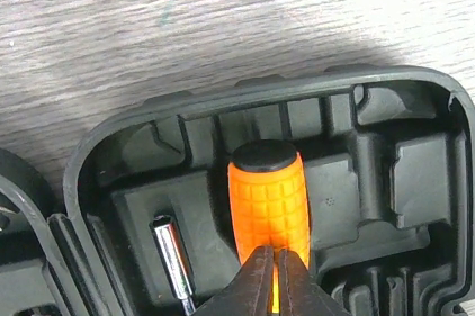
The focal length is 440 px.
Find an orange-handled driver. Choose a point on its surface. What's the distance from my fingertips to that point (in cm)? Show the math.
Where the fingertips would meet: at (272, 255), depth ~ 14.9 cm
Orange-handled driver: at (268, 186), depth ~ 14.1 cm
Ahead = object depth - fingertip depth = 14.1 - 14.9 = -0.8 cm
Right of the fingertips ~ -0.1 cm
Down from the fingertips ~ -2.3 cm
Straight-line distance = sqrt(ahead**2 + right**2 + down**2) = sqrt((-0.8)**2 + (-0.1)**2 + (-2.3)**2) = 2.4 cm
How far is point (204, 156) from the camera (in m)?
0.165
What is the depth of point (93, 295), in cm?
15.9
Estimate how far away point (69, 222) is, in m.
0.144
